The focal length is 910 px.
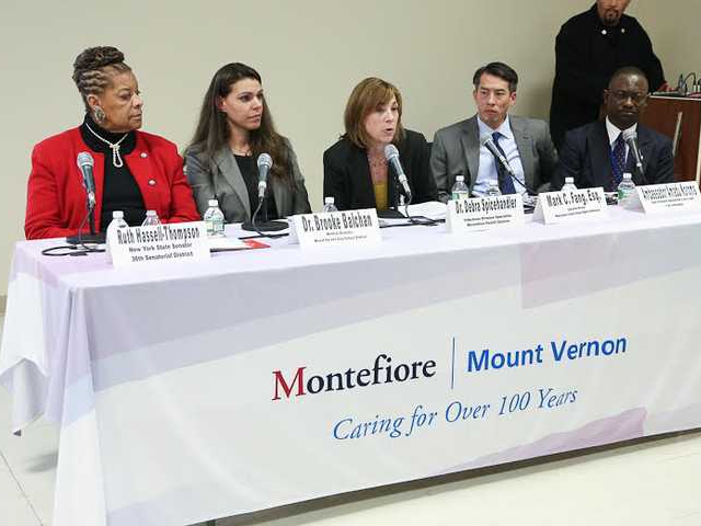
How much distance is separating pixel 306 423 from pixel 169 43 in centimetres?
292

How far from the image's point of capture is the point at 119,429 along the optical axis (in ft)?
6.97

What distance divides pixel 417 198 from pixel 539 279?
1096mm

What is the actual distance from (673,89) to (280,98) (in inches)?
111

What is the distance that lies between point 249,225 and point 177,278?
77 cm

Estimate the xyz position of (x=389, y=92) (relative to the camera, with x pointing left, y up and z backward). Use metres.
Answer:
(-0.14, 0.63, -3.36)

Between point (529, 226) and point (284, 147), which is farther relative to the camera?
point (284, 147)

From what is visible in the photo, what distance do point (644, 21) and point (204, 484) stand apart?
489 centimetres

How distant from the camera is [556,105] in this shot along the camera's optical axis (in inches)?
212

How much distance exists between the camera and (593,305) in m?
2.66

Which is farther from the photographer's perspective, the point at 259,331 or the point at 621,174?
the point at 621,174

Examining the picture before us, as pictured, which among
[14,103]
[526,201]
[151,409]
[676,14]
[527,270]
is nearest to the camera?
[151,409]

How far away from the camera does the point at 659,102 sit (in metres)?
5.00

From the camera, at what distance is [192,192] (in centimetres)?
321

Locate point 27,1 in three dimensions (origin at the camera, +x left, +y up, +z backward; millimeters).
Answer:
(1534, 1242, -4345)

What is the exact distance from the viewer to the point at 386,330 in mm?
2380

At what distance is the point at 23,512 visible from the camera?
8.33ft

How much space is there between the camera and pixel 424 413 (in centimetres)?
249

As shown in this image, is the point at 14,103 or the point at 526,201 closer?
the point at 526,201

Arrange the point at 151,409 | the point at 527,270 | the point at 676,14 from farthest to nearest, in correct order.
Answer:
the point at 676,14
the point at 527,270
the point at 151,409

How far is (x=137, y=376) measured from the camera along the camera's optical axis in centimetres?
213

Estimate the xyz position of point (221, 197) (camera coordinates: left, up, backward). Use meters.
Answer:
(0.46, 0.23, -3.26)

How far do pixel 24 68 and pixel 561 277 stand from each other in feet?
9.76
